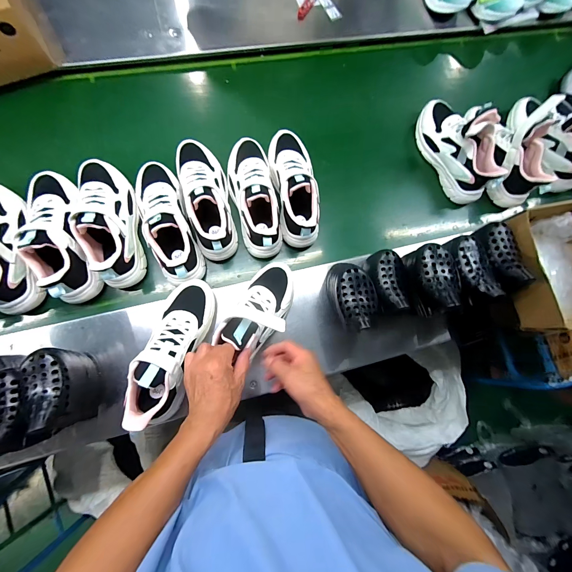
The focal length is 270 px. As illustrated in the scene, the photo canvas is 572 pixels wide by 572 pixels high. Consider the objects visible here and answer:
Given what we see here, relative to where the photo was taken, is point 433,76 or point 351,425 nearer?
point 351,425

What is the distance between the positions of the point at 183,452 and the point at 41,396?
0.815ft

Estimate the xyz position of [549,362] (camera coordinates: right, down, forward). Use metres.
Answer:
(0.789, 0.228, 0.815)

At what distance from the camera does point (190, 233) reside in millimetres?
542

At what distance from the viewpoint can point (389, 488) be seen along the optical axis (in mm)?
341

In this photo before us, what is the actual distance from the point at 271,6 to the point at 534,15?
2.445 feet

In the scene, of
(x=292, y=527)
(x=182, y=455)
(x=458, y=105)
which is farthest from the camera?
(x=458, y=105)

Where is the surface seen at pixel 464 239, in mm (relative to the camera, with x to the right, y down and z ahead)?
(361, -95, 550)

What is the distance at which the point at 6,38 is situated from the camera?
52.2 cm

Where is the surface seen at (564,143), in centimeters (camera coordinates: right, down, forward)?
(67.7, -34.8, 66.3)

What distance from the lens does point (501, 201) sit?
27.76 inches

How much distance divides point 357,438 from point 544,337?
80.0 centimetres

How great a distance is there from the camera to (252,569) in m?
0.21

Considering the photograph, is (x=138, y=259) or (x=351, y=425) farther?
(x=138, y=259)

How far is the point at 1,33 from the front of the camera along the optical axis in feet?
1.68

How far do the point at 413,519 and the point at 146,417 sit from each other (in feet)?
1.30

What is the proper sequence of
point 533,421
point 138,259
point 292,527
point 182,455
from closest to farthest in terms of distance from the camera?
point 292,527 < point 182,455 < point 138,259 < point 533,421

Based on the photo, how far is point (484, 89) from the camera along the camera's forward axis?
2.543 ft

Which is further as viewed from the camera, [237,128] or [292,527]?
[237,128]

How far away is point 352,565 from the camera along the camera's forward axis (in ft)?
0.68

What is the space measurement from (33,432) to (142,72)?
28.76 inches

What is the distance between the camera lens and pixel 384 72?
752 millimetres

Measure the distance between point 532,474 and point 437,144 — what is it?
1.30 m
